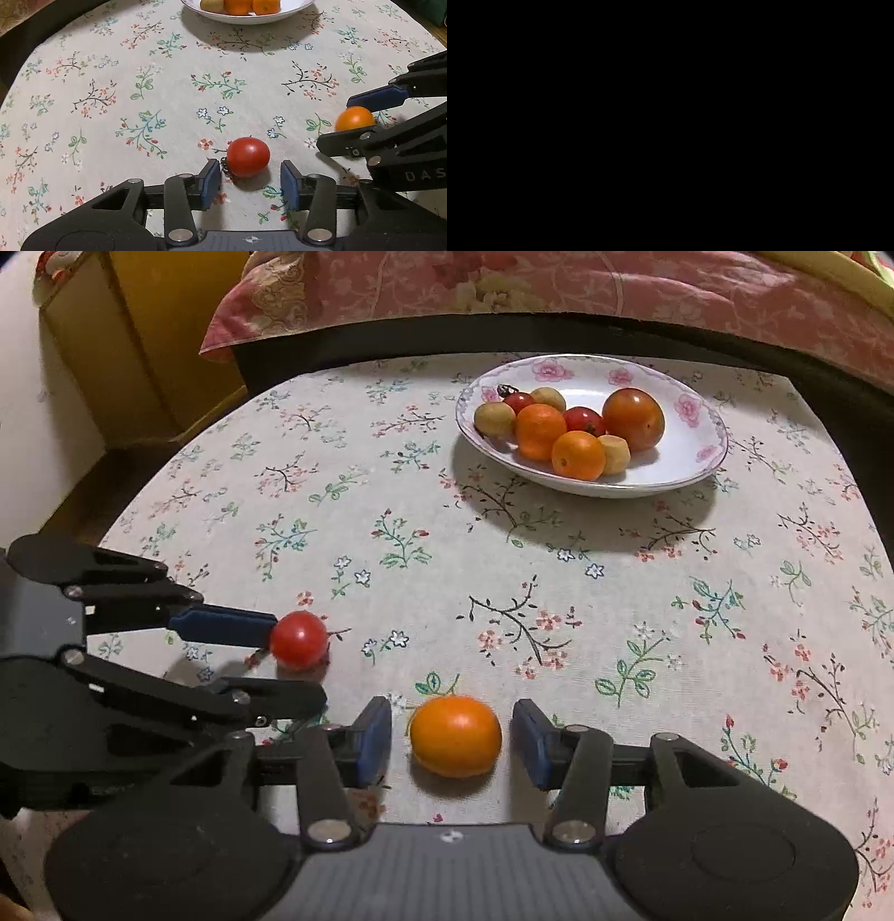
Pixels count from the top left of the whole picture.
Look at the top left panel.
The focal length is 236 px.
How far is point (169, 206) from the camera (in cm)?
7.7
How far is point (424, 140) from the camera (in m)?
0.087
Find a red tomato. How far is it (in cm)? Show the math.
Location: (248, 157)
Endpoints: (226, 157), (270, 157)
Span in pixels = 270 − 226 = 44 px
True span ≈ 2.9 cm
Depth = focal length × true span / span in pixels = 236 × 2.9 / 44 = 15.6 cm
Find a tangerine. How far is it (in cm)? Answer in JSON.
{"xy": [355, 119], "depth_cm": 16.2}
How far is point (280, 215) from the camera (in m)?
0.152
